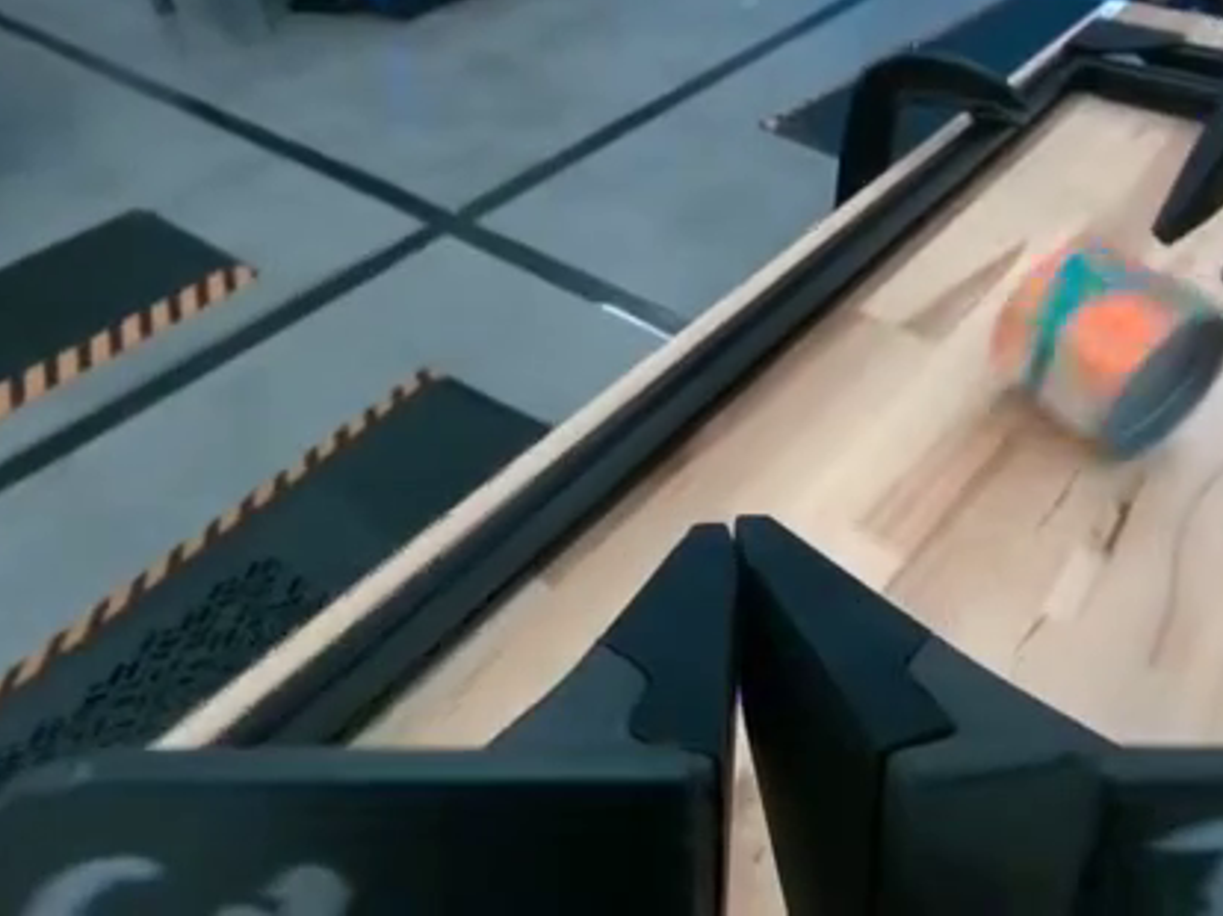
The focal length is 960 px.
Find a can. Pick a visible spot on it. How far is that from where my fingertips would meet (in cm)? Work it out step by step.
Where the fingertips would meet: at (727, 561), depth ≈ 11.0 cm
Can: at (1112, 344), depth ≈ 32.9 cm
Forward = object depth - fingertip depth = 32.9 - 11.0 = 21.9 cm
Right of the fingertips ≈ 15.4 cm
Down from the fingertips ≈ -3.6 cm
Total distance = √(forward² + right² + down²) = √(21.9² + 15.4² + (-3.6)²) = 27.0 cm
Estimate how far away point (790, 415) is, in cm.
38.5
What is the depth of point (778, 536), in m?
0.10
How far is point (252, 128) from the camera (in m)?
2.65
